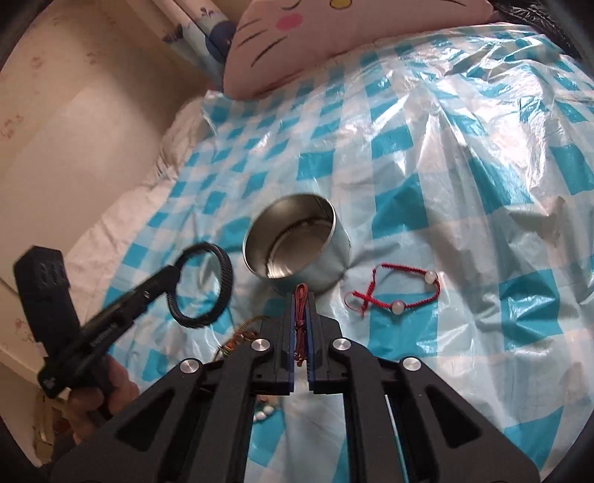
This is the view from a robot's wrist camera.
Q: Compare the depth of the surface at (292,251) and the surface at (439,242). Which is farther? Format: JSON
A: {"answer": "surface at (292,251)"}
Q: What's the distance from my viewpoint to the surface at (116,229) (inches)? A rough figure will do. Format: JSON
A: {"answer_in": 18}
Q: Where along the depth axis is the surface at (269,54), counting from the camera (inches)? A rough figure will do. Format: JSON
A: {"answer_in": 24}
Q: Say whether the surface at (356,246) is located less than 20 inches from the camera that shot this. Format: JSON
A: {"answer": true}
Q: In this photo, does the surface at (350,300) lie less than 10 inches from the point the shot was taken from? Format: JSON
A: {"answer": true}
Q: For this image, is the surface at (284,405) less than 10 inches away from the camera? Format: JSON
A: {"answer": true}
